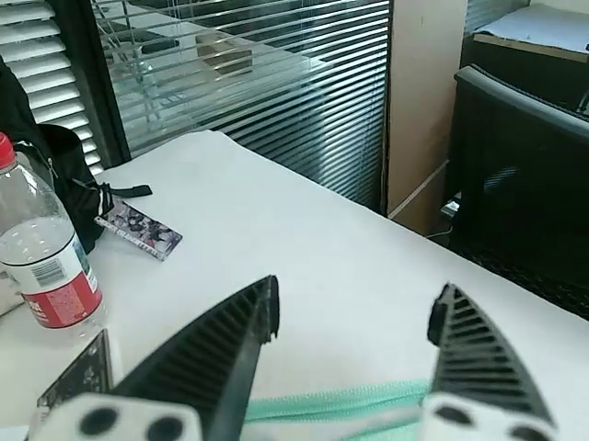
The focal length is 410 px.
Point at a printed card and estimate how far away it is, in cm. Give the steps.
Location: (138, 230)
Endpoints: (109, 211), (173, 249)
Size in the image = √((173 - 109)² + (249 - 211)²) = 74 px
Physical size ≈ 9.4 cm
Depth = focal length × physical size / size in the image = 410 × 9.4 / 74 = 52.1 cm
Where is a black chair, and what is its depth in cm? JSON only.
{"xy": [525, 165], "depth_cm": 54.1}
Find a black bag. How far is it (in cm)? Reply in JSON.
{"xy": [64, 175], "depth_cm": 45.9}
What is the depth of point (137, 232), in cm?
52.6
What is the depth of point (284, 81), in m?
0.933
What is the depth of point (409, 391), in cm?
39.5
